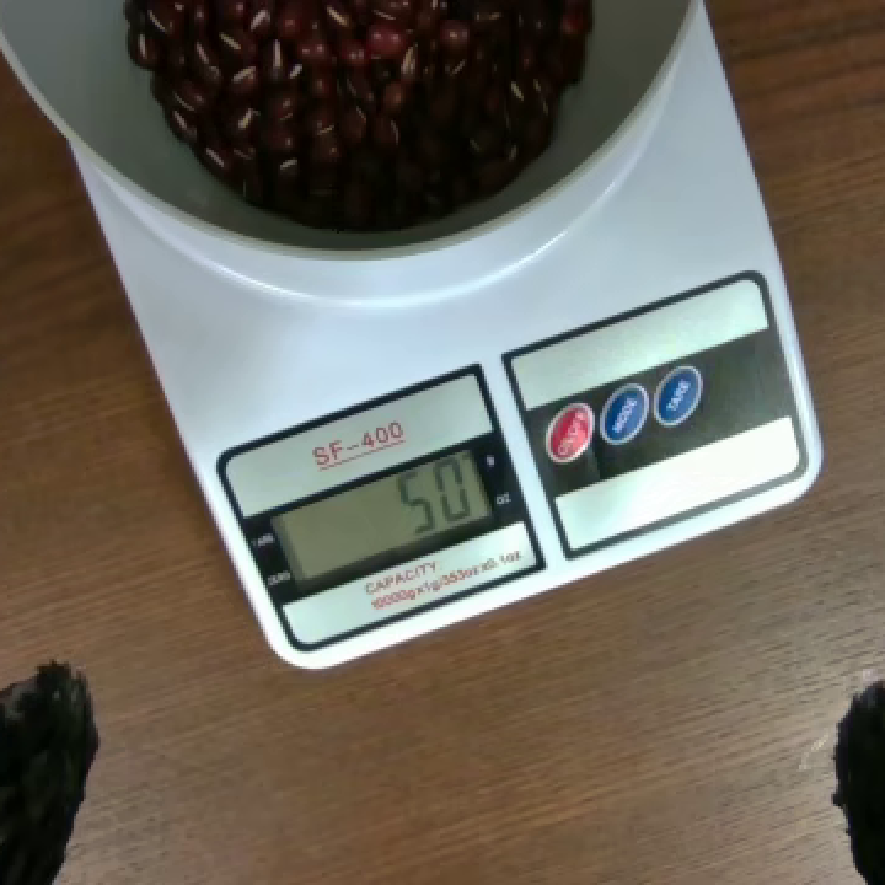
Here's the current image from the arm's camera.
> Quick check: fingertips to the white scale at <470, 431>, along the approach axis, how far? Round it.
around 4 in
